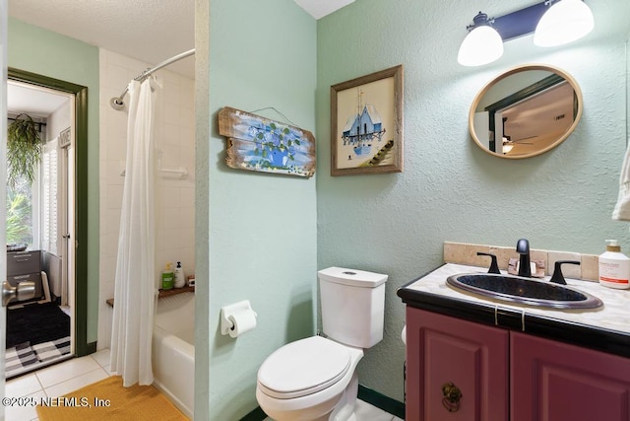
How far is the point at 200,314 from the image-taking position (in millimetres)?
1373

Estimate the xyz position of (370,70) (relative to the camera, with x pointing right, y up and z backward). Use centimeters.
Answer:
(35, 89, -175)

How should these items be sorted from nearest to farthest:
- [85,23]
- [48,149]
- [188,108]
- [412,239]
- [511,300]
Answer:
[511,300], [412,239], [85,23], [188,108], [48,149]

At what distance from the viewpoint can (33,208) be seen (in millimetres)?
3912

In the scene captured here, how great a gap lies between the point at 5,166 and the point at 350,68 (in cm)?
174

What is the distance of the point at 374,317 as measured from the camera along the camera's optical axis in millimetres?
1515

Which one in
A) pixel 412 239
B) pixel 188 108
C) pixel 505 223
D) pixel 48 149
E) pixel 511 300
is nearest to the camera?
pixel 511 300

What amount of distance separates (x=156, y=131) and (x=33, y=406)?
1.86 meters

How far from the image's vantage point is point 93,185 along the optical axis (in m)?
2.28

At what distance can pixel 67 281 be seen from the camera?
10.9ft

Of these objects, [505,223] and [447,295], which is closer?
[447,295]

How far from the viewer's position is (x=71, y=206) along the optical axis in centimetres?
232

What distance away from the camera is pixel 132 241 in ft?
5.98

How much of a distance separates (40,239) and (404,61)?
5.05 meters

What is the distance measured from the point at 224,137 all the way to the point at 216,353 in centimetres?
109

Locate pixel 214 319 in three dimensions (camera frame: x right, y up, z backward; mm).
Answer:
(-498, -540, -1358)

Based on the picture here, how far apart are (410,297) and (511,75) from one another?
1166 mm

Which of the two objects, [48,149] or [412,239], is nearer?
[412,239]

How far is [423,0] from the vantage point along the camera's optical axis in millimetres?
1542

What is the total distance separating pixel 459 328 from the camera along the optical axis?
90 cm

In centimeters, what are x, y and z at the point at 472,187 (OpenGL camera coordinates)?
(81, 12, -141)

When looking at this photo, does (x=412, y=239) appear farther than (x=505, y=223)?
Yes

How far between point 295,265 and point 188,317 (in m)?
1.25
